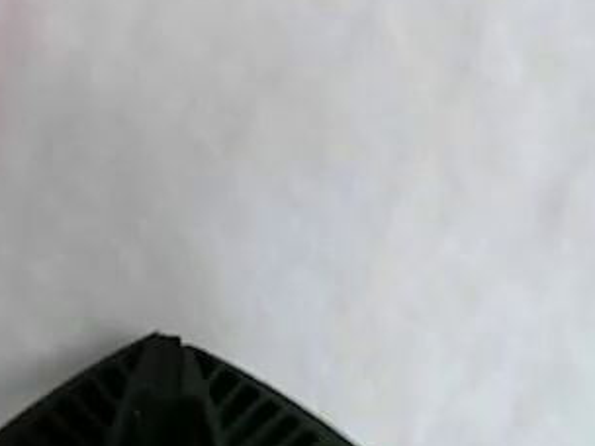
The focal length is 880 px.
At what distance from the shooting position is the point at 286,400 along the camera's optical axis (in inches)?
4.39

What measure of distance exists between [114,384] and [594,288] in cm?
6.9

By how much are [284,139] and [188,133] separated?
1.3 centimetres

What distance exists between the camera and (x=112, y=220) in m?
0.124

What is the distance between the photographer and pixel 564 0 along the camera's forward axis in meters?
0.124

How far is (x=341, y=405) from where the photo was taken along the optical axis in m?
0.130

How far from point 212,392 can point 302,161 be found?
1.36 inches

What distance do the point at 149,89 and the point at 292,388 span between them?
48 mm

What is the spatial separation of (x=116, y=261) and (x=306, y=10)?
4.4cm

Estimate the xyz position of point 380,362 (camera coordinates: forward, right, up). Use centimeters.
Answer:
(13.0, 1.2, -2.0)

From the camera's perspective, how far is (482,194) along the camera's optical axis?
0.417 ft

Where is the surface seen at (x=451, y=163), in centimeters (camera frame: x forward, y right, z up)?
(12.6, 2.1, 0.8)

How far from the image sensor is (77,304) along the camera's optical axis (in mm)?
125

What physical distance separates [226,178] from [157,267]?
16 mm

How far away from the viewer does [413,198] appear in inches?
4.98

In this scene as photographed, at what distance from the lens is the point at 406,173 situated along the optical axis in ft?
0.413

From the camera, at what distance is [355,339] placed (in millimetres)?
129

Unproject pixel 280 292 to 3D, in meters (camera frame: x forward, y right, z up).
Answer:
(0.127, -0.002, -0.010)
